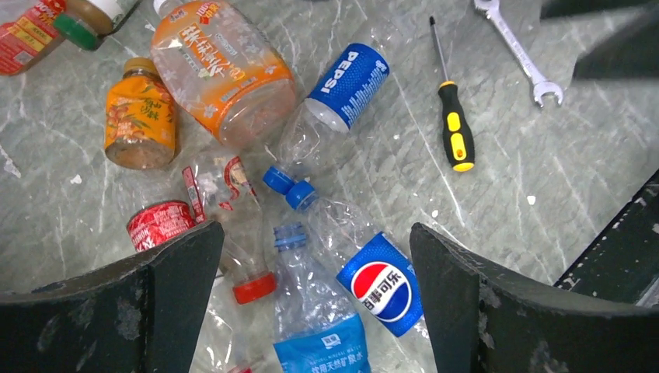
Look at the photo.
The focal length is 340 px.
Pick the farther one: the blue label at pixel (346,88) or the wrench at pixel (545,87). Looks like the wrench.
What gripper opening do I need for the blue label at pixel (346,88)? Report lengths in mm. Around 52 millimetres, I'd say.
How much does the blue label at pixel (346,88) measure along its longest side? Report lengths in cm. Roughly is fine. It comes to about 7 centimetres.
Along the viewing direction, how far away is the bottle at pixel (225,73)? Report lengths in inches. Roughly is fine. Its depth is about 13 inches.
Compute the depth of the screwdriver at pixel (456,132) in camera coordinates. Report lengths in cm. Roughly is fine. Depth: 35 centimetres.
